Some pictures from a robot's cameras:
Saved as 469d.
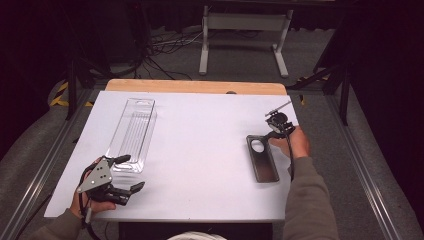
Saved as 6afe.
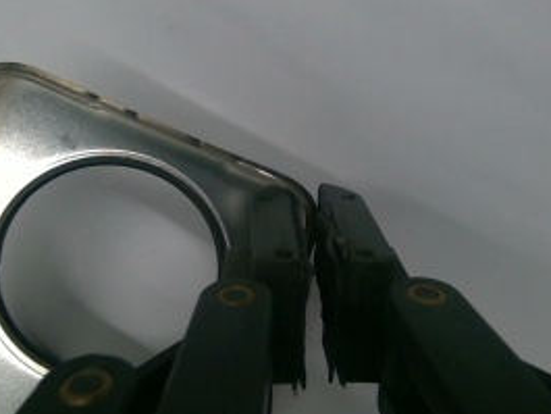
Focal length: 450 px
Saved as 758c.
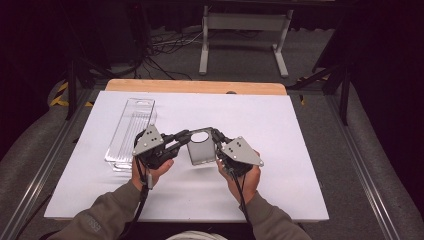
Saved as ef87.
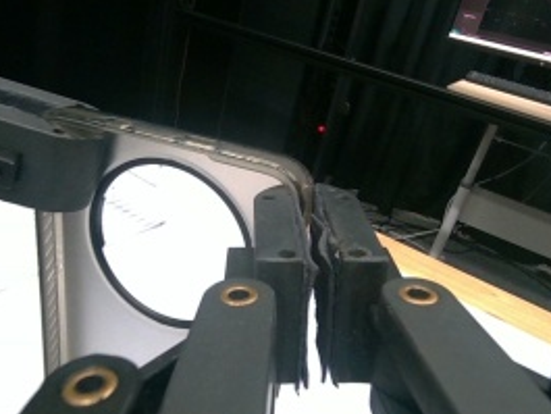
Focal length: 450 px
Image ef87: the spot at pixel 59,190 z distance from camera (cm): 11.6
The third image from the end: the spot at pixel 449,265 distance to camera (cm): 12.4
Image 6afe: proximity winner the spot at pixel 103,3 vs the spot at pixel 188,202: spot at pixel 188,202
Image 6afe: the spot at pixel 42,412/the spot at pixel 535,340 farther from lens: spot at pixel 535,340
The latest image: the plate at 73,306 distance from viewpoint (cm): 14.7
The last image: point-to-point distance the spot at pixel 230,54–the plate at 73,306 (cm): 159.4
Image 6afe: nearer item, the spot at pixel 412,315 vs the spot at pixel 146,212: spot at pixel 412,315
